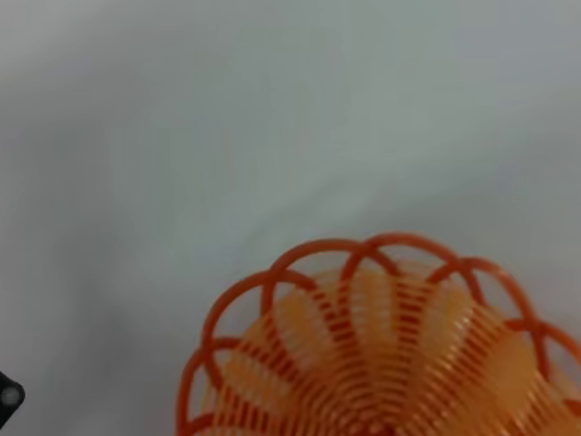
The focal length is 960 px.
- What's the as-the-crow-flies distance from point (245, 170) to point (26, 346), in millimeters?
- Best guess: 98 mm.
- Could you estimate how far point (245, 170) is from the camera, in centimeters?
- I'd say 34.6 cm.
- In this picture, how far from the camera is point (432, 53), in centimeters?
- About 34.5 cm.
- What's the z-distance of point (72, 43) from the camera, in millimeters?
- I'd say 393 mm.
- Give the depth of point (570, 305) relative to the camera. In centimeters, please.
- It's 29.5 cm away.
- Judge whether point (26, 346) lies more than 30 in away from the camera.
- no
